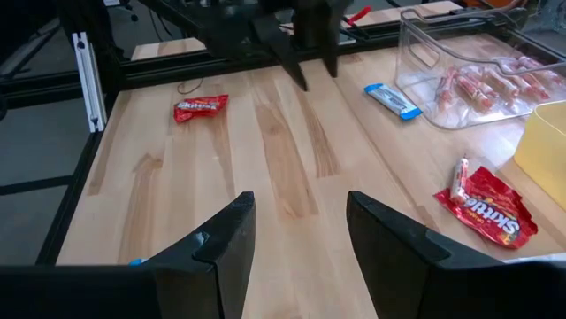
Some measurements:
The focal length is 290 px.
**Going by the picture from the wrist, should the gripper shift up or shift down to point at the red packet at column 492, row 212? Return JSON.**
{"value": "down"}

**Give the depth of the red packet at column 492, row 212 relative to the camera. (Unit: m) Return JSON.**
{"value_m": 0.284}

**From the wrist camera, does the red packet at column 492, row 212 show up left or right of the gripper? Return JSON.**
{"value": "right"}

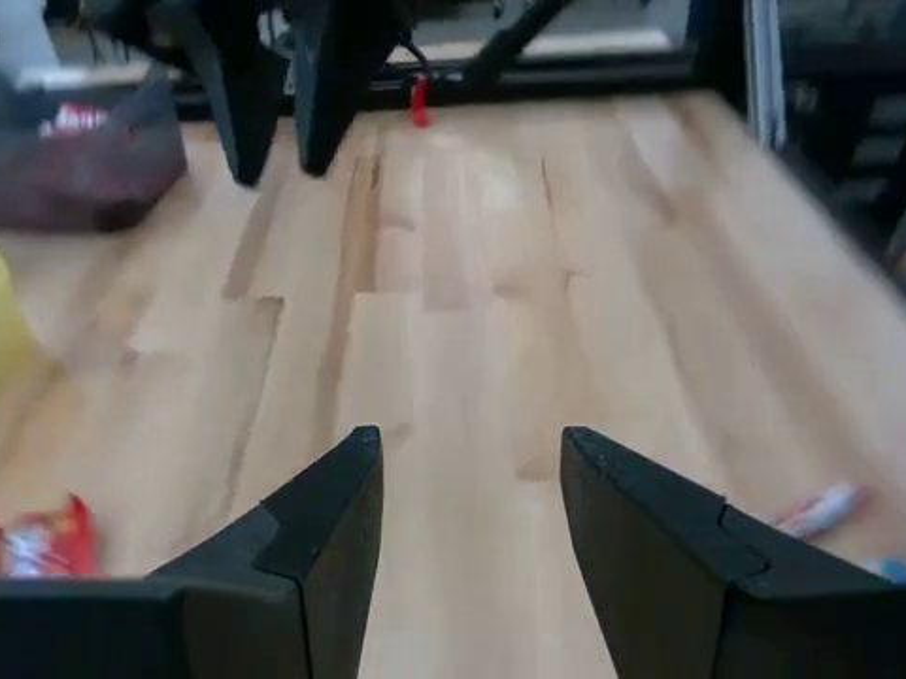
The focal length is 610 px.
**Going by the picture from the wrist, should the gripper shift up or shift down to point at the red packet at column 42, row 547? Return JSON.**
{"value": "down"}

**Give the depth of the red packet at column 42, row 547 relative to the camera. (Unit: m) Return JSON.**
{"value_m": 0.258}

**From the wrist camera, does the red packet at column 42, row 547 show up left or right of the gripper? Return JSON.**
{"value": "left"}

